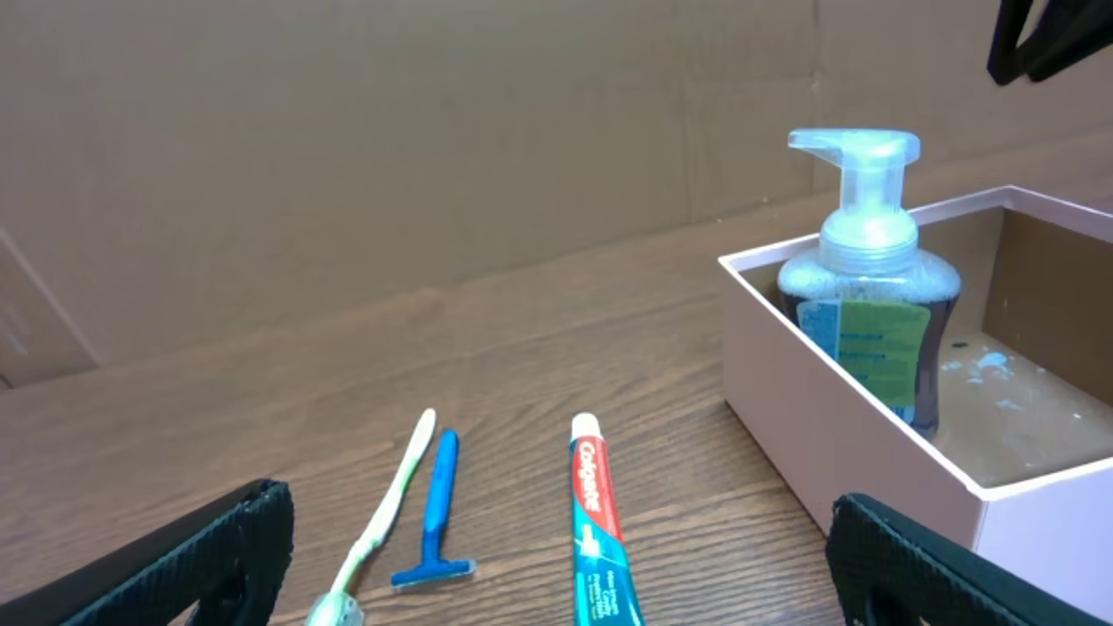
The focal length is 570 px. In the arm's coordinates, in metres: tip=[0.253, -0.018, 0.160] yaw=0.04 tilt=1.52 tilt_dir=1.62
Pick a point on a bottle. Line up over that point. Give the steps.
Bottle: at (866, 287)
Going straight down, the gripper lands: below the image
Offset right in the image ≈ 0.133 m
Offset up in the image ≈ 0.166 m
Image right, in the arm's axes = (cos(yaw), sin(yaw)) = (cos(0.04), sin(0.04)) = (0.999, 0.040)
Image up, in the arm's axes = (-sin(yaw), cos(yaw)) = (-0.040, 0.999)
Move = offset right · image right + offset up · image up = 0.133 · (0.999, 0.040) + 0.166 · (-0.040, 0.999) = (0.126, 0.171) m
Goal = tip + move = (0.253, -0.018) + (0.126, 0.171) = (0.379, 0.153) m
Length of the move = √(0.126² + 0.171²) = 0.212 m
Lined up before the move (within 0.02 m)? 0.212 ≥ 0.02, so no
